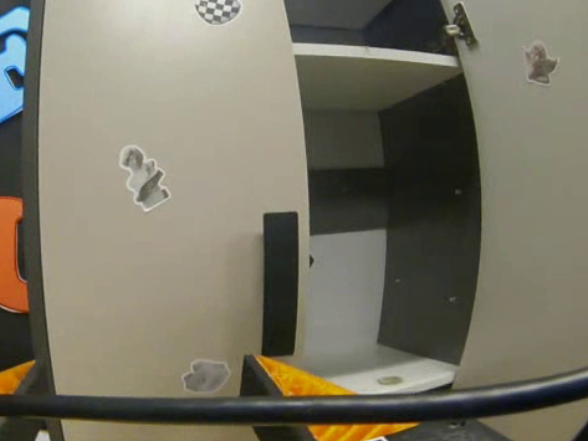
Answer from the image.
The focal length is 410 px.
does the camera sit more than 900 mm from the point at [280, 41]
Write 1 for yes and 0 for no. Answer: 0
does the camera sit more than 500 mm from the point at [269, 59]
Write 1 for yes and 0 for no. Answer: 0
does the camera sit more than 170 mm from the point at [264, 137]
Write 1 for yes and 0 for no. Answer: 1
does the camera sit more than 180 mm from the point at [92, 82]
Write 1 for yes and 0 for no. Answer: 1
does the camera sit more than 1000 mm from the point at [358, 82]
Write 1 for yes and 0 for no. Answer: 0
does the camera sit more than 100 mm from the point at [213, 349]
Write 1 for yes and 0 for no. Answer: 1
